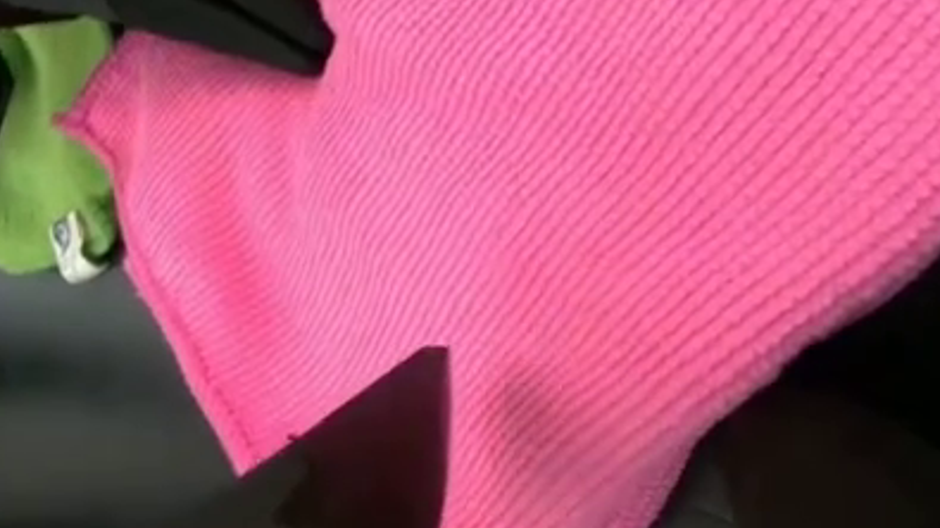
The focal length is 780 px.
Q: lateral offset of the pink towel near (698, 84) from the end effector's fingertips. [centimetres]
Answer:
1.3 cm to the right
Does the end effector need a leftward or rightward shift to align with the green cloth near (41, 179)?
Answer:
Left
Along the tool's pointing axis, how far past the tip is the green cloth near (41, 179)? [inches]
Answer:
Approximately 4.3 in
